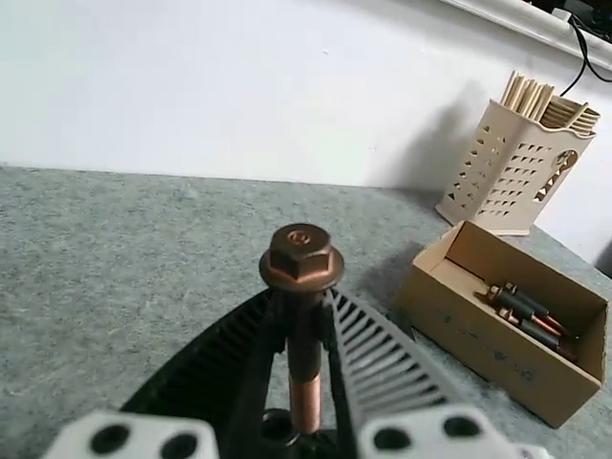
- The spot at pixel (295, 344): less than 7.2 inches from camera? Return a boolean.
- True
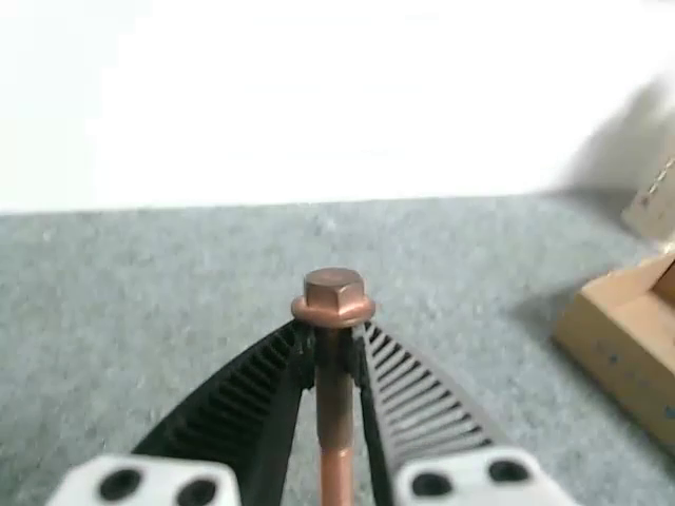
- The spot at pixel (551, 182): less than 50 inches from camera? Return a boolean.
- True
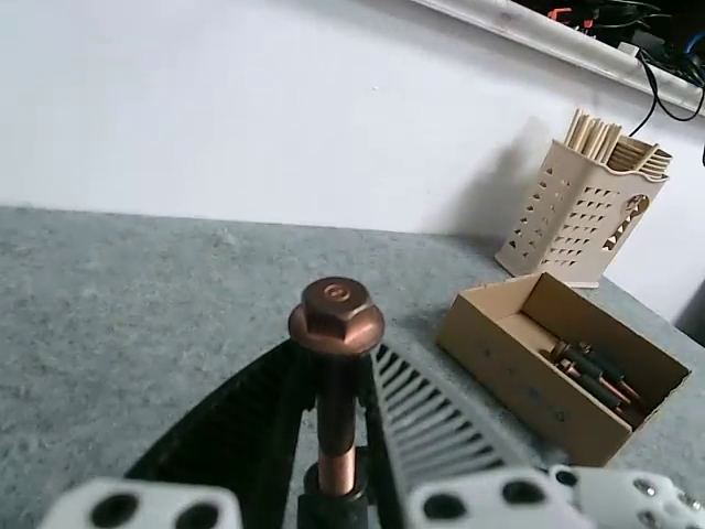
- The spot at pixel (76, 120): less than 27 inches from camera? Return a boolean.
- True
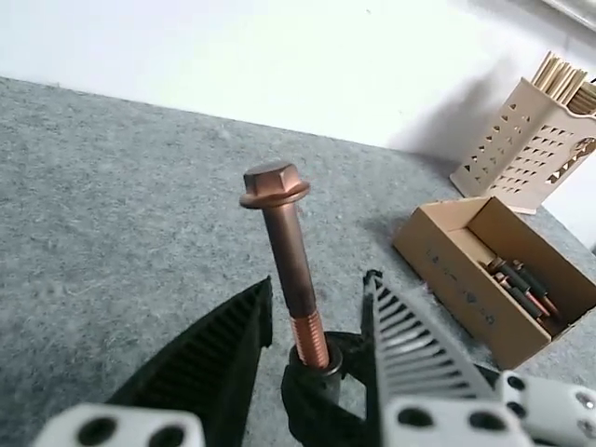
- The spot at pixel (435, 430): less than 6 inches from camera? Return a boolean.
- True
